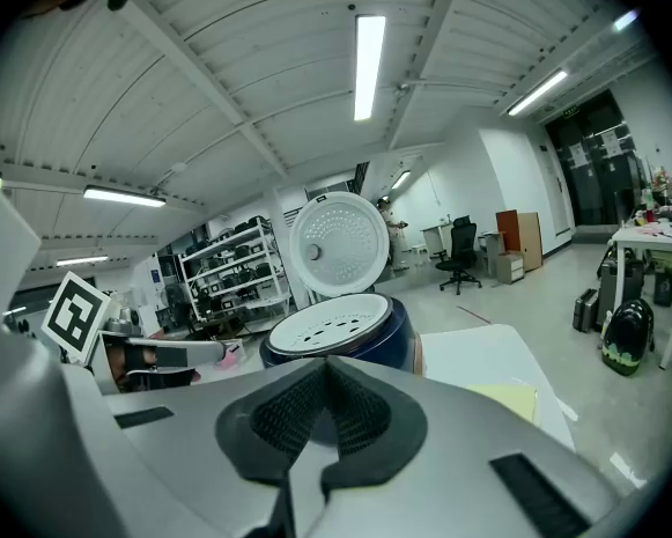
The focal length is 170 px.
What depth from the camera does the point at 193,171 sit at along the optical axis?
6.474 feet

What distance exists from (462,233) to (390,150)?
1.99 m

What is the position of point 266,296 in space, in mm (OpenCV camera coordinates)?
(-1193, 480, 2857)

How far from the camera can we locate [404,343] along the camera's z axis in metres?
0.23

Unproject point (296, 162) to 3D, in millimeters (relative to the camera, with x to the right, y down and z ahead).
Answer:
(-717, -1986, 2914)

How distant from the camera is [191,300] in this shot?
2.80m

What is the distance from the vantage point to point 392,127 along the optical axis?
235.3 centimetres

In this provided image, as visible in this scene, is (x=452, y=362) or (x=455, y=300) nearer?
(x=452, y=362)

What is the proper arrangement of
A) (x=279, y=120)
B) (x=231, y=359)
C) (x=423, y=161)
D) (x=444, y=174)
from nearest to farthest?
(x=279, y=120) < (x=231, y=359) < (x=444, y=174) < (x=423, y=161)

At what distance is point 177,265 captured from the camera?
4.24m

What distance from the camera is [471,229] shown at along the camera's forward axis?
7.569 feet

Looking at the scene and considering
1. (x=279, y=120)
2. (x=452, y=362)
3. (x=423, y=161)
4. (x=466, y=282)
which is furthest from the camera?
(x=423, y=161)

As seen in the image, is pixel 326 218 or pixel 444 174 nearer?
pixel 326 218

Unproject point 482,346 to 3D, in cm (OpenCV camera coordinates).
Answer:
(38.7, 20.2, 36.2)

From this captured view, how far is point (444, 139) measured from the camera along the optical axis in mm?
2696

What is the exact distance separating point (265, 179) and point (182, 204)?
65.66 inches

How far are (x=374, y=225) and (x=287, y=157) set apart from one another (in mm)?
3042

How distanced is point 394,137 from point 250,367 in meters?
4.11

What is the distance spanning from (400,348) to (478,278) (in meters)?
3.13

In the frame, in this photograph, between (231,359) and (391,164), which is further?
(391,164)

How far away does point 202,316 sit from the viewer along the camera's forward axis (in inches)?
106.50

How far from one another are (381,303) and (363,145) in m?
3.57

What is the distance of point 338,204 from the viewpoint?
42.4 cm
